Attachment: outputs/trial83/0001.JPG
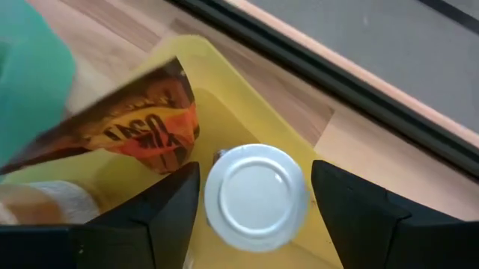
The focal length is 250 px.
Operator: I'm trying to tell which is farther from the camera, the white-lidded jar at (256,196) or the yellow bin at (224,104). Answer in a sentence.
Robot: The yellow bin is the more distant one.
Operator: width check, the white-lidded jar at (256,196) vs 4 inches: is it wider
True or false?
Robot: False.
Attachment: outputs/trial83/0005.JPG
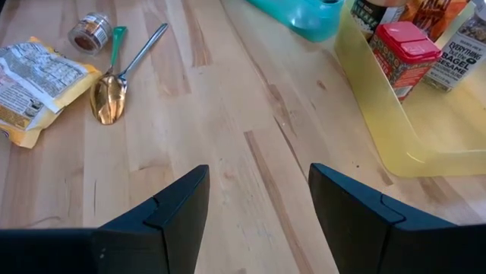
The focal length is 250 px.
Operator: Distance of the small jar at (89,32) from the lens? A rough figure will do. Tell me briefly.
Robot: Estimated at 13 inches.
